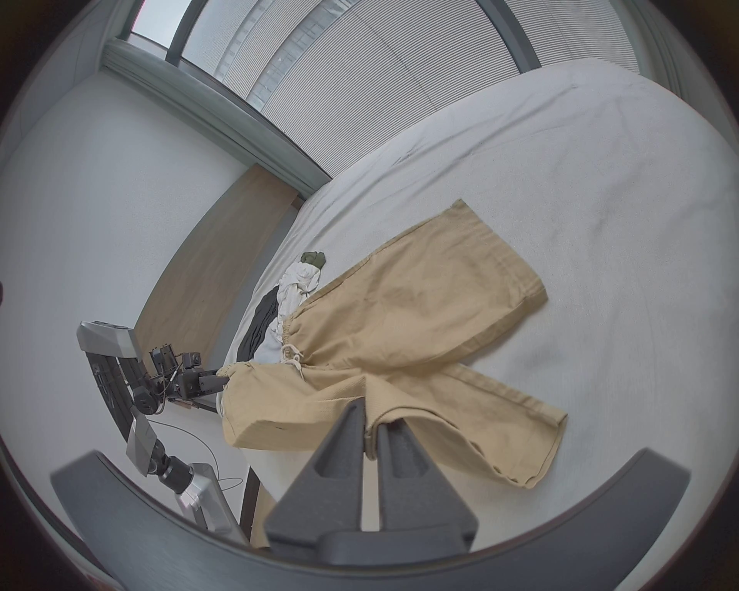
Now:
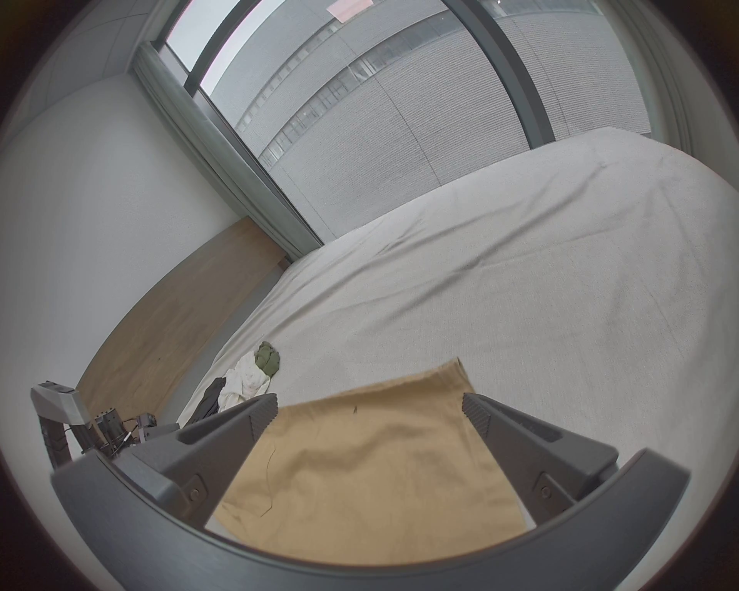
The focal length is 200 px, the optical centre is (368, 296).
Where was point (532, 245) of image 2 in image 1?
[507, 138]
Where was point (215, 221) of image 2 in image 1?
[226, 174]
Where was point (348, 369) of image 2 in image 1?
[388, 232]
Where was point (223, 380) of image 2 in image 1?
[275, 288]
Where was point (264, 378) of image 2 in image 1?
[315, 269]
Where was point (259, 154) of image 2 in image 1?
[257, 104]
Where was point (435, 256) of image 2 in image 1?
[439, 156]
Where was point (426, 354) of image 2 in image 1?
[441, 205]
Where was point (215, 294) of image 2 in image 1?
[243, 236]
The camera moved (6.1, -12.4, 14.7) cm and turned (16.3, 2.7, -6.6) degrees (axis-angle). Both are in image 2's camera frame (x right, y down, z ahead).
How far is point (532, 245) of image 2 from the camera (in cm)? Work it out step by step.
Match in image 1: (507, 138)
Lens distortion: too large to triangulate
Depth by eye: about 24.7 cm
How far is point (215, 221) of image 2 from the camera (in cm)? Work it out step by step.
Match in image 1: (226, 174)
Lens distortion: too large to triangulate
Depth by eye: about 101.3 cm
